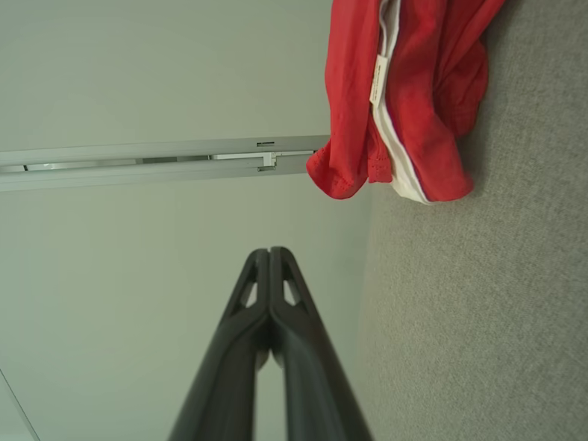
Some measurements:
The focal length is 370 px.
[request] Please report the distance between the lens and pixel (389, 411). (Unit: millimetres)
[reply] roughly 349 millimeters
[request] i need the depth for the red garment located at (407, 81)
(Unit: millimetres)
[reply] roughly 190 millimeters
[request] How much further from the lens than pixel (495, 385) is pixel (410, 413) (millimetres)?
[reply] roughly 98 millimeters
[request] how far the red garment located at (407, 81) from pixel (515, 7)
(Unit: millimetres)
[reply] roughly 57 millimeters
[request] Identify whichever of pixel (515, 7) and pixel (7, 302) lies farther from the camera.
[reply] pixel (7, 302)
